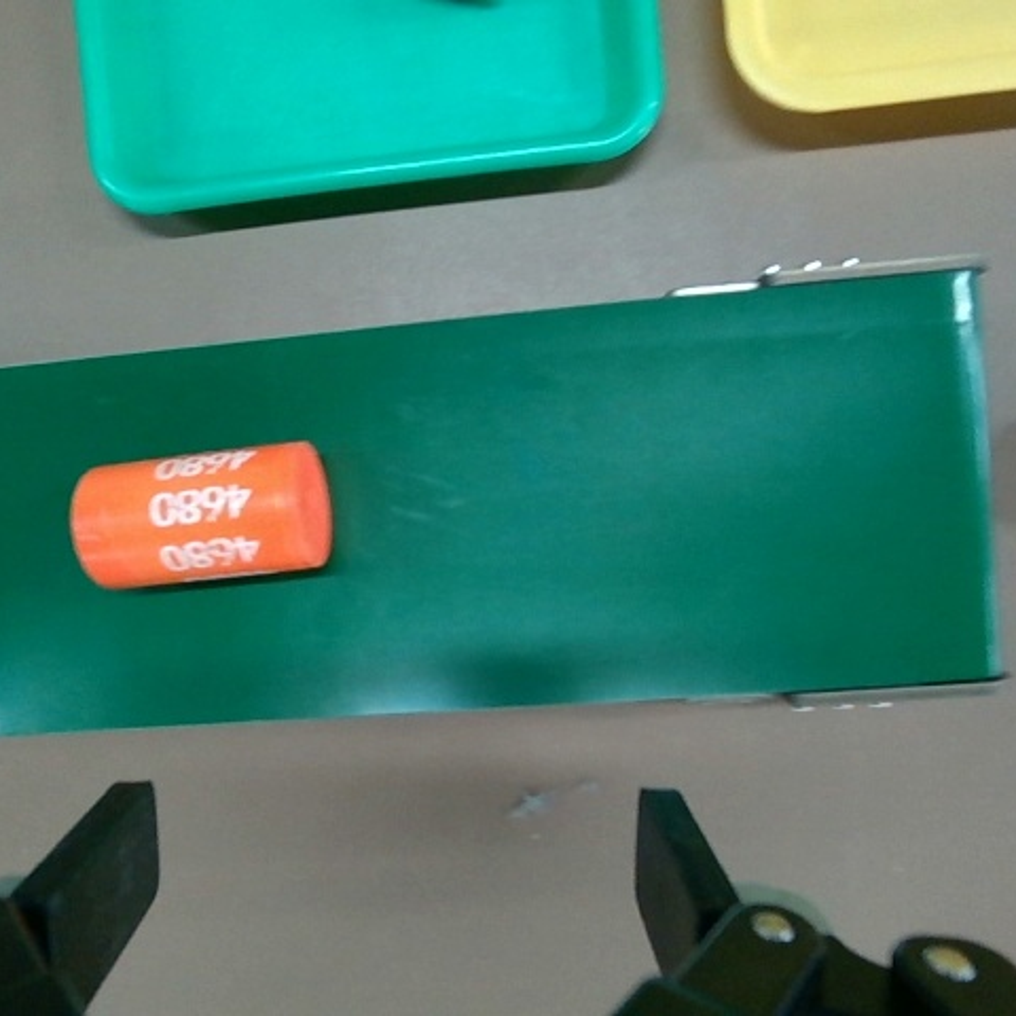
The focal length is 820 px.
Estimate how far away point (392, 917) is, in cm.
39.4
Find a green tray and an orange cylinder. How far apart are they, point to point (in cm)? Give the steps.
Green tray: pixel (699, 496), depth ≈ 30.3 cm
Orange cylinder: pixel (238, 513), depth ≈ 28.1 cm
Offset in the image plane ≈ 16.5 cm
Depth offset = 30.3 − 28.1 = 2.2 cm
Total distance = √(offset in the image plane² + depth offset²) = √(16.5² + 2.2²) = 16.6 cm
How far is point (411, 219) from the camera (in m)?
0.376
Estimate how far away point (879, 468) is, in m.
0.298
